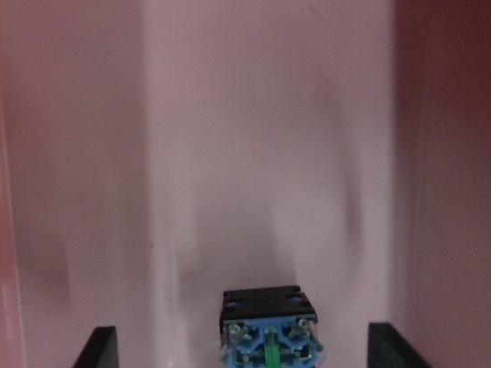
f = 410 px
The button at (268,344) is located 2.0 centimeters from the end effector's fingertips.
